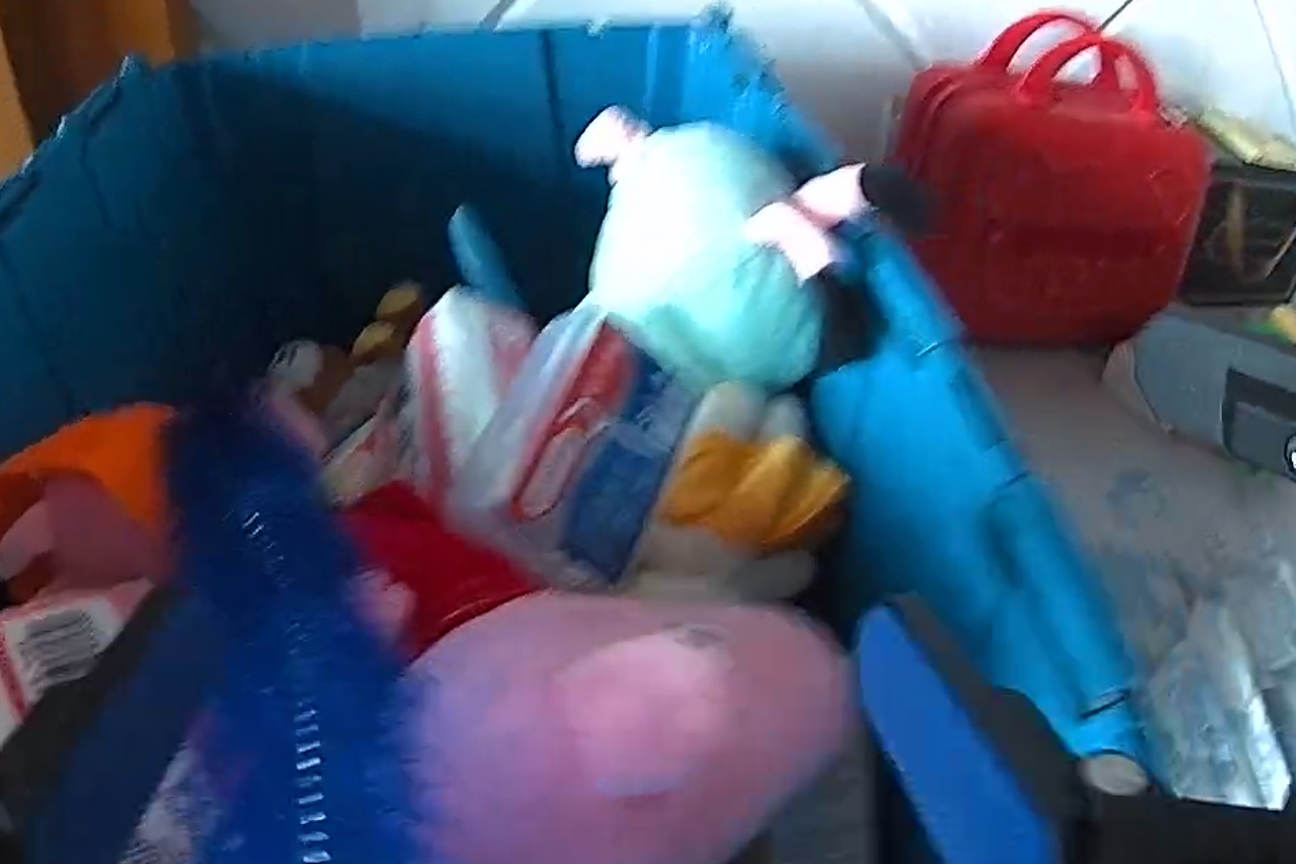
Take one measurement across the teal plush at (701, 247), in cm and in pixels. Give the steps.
Physical size: about 9.7 cm
Edge pixels: (693, 124), (710, 384)
Apparent size = sqrt((710 - 693)^2 + (384 - 124)^2) = 261 px
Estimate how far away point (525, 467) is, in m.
0.28
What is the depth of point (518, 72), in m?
0.53
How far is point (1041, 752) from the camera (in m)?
0.07
